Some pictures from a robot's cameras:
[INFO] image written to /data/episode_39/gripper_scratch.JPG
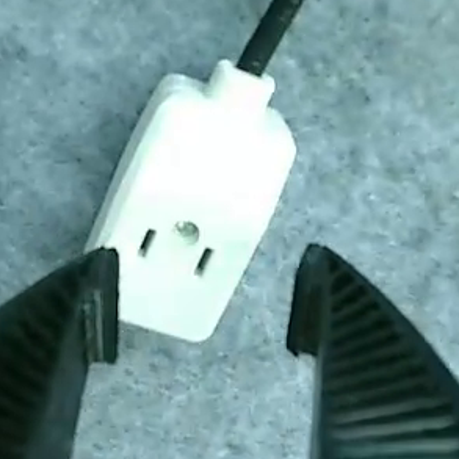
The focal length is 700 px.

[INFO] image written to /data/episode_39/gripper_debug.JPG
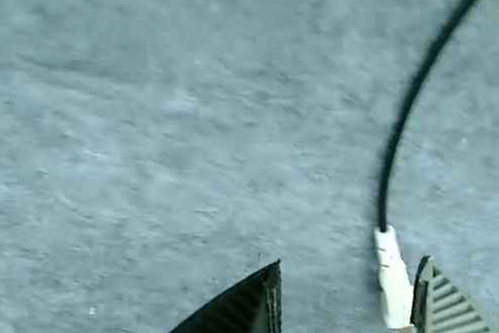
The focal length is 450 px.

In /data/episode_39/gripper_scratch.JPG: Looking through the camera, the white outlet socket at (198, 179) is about 5.2 in away.
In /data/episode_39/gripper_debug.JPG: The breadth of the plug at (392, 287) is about 0.4 in.
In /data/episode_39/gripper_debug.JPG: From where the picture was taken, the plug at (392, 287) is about 7.0 in away.
